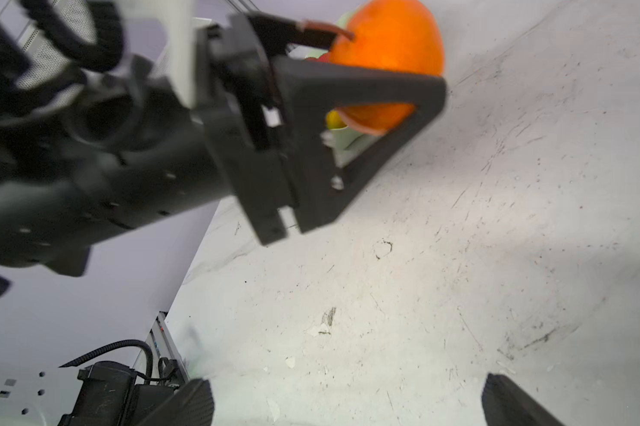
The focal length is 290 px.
1. sideways offset the orange at (396, 43) vs gripper
Right by 0.024 m.
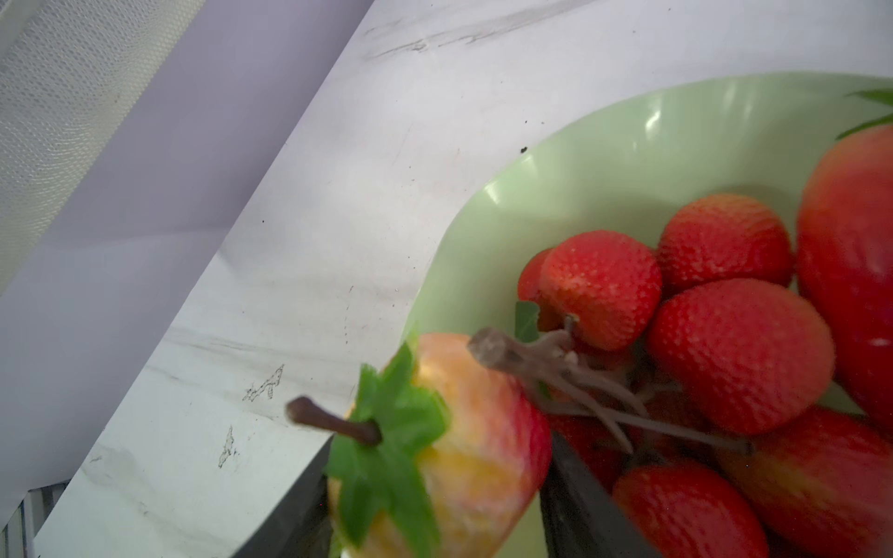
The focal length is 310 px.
2. sideways offset the fruit bowl at (730, 134) vs gripper
Right by 0.118 m.
